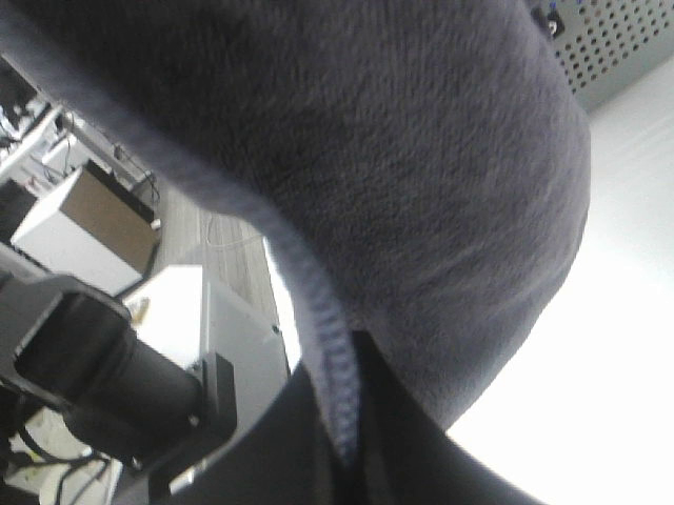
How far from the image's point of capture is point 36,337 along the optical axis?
382mm

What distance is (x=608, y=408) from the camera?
1.025 ft

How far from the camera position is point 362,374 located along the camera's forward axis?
0.096 meters

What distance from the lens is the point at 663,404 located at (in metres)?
0.297

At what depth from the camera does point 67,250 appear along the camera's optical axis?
7.485 feet

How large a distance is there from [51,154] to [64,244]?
757 mm

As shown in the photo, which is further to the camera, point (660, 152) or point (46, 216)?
point (46, 216)

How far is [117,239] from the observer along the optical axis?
2409 millimetres

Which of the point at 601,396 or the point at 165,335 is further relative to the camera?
the point at 165,335

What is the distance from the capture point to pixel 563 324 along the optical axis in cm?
36.2

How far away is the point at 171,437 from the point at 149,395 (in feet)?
0.148

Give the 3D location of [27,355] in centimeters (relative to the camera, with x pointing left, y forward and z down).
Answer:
(21.8, 37.6, 8.6)

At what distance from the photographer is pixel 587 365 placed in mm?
335

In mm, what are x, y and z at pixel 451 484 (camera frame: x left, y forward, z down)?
(-14, 64, 30)

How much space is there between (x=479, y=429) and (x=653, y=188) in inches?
8.46

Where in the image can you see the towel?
(401,158)

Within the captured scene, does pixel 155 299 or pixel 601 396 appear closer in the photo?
pixel 601 396

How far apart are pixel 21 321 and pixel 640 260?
0.434m
